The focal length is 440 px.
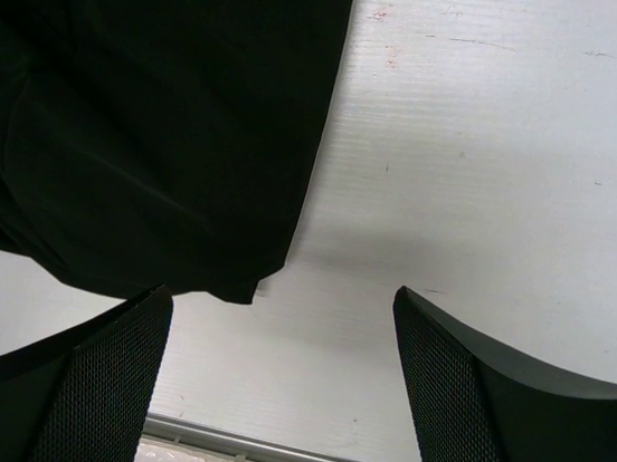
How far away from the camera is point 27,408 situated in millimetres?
70

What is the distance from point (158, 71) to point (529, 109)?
0.18 m

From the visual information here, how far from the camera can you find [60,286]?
31.2cm

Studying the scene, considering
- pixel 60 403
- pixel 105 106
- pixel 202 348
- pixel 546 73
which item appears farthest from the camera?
pixel 202 348

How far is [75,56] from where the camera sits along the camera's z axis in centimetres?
22.9

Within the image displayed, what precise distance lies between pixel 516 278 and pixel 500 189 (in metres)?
0.05

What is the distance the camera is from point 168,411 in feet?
1.13

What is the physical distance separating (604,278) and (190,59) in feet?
0.80

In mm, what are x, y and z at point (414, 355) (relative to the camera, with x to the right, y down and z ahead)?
(30, 35, 124)

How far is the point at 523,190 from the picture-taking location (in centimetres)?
22.3

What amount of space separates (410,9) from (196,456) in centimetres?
35.1

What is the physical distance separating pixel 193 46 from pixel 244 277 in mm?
126

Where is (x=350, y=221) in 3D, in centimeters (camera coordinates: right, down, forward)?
(2.4, -0.5, 24.8)

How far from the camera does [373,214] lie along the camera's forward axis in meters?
0.24

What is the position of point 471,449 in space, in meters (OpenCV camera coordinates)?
(0.031, 0.042, 0.083)

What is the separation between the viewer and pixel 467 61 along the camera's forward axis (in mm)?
206

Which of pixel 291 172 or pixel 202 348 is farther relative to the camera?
pixel 202 348

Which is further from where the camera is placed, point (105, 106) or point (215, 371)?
point (215, 371)

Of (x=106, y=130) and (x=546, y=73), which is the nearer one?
(x=546, y=73)

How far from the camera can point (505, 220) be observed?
0.758 feet

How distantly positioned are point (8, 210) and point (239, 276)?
154 millimetres

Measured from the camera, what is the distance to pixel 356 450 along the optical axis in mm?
320

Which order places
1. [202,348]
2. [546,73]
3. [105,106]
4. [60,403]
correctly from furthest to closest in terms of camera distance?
[202,348] > [105,106] > [546,73] > [60,403]
